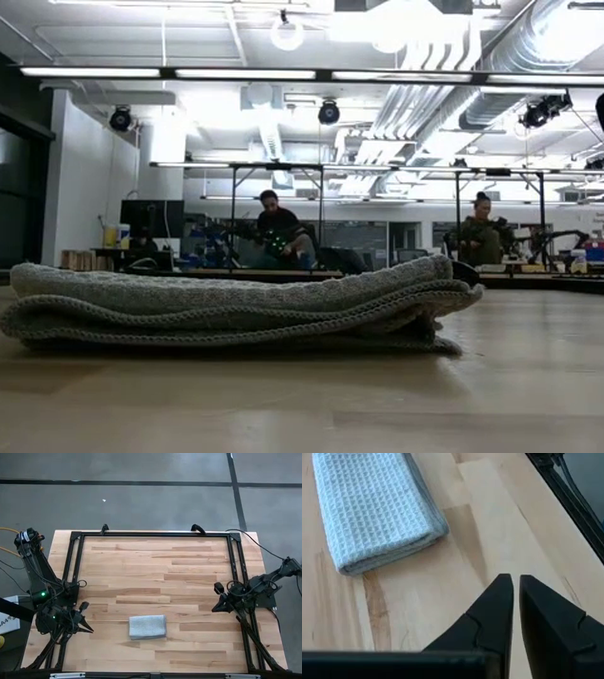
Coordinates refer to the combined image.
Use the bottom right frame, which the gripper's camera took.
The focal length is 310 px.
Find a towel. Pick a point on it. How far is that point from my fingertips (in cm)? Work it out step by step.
Where the fingertips would meet: pixel (515, 593), depth ≈ 11.0 cm
Towel: pixel (374, 494), depth ≈ 32.4 cm
Ahead = object depth − fingertip depth = 32.4 − 11.0 = 21.4 cm
Right of the fingertips ≈ -12.8 cm
Down from the fingertips ≈ -6.7 cm
Straight-line distance = √(ahead² + right² + down²) = √(21.4² + (-12.8)² + (-6.7)²) = 25.8 cm
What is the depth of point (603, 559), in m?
0.321
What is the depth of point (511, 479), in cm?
38.5
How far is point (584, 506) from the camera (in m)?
0.367
